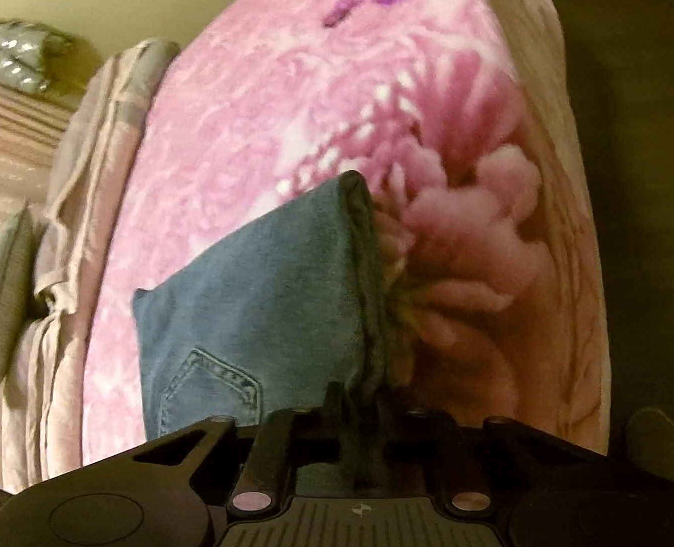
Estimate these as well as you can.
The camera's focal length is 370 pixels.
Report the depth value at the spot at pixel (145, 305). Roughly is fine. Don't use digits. Twenty-nine centimetres
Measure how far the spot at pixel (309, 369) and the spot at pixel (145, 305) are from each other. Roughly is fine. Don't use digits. Twenty-one centimetres
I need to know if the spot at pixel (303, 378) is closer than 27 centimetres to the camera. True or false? True
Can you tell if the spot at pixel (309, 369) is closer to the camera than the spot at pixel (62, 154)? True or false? True
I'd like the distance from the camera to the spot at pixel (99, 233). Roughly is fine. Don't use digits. Sixty-five centimetres
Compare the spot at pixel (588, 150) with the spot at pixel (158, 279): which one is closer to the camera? The spot at pixel (158, 279)
